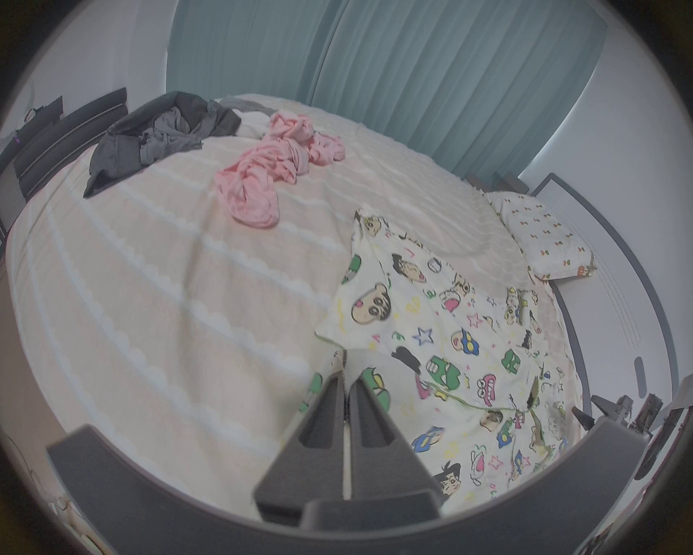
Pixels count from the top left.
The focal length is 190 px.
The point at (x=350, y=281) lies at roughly 21 centimeters from the camera.
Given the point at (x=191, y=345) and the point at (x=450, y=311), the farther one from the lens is the point at (x=450, y=311).
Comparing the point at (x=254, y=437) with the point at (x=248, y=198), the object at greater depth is the point at (x=248, y=198).
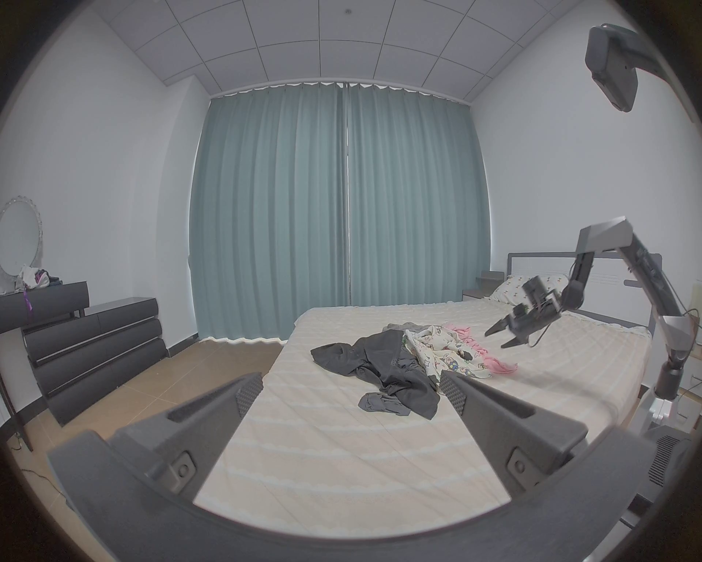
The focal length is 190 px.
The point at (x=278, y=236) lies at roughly 167 centimeters from the camera.
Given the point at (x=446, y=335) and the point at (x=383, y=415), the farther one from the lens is the point at (x=446, y=335).
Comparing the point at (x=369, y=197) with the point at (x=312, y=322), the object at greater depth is the point at (x=369, y=197).
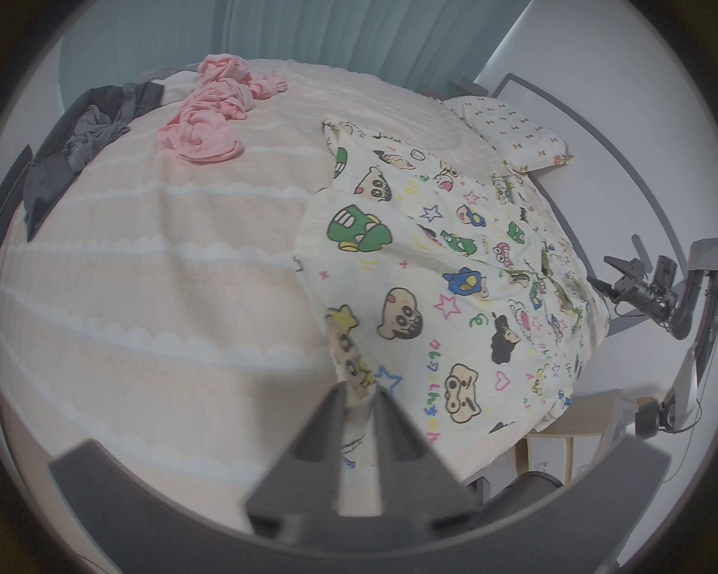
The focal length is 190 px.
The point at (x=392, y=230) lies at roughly 15 centimeters from the camera.
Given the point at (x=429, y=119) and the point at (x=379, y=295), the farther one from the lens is the point at (x=429, y=119).
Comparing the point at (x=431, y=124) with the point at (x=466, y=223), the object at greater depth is the point at (x=431, y=124).
